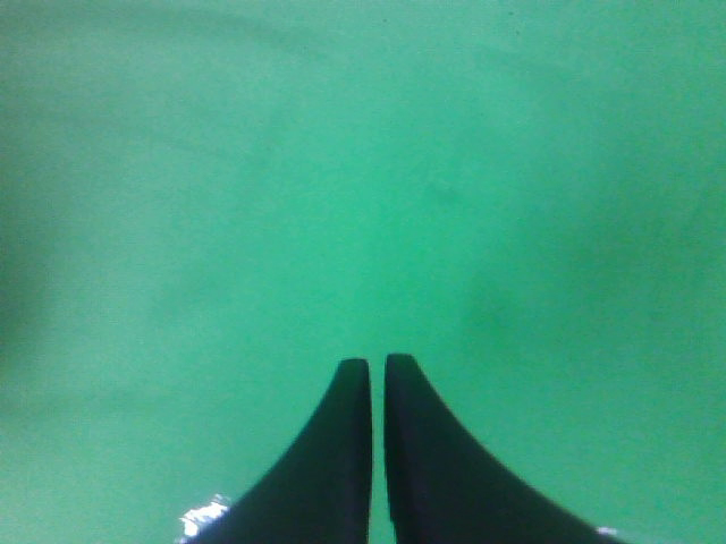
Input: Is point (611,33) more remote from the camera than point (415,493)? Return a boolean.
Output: true
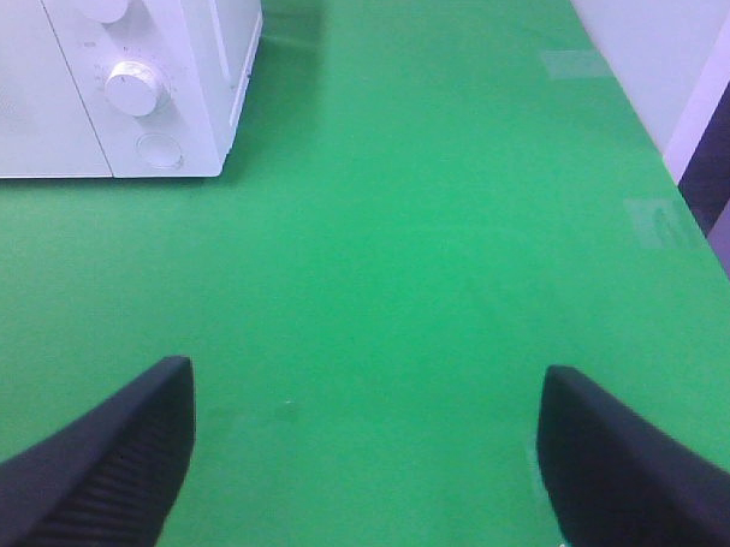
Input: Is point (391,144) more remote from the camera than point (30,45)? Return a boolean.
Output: true
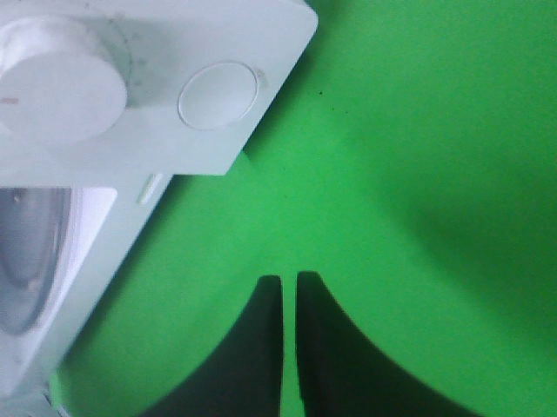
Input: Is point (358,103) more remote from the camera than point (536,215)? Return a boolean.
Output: true
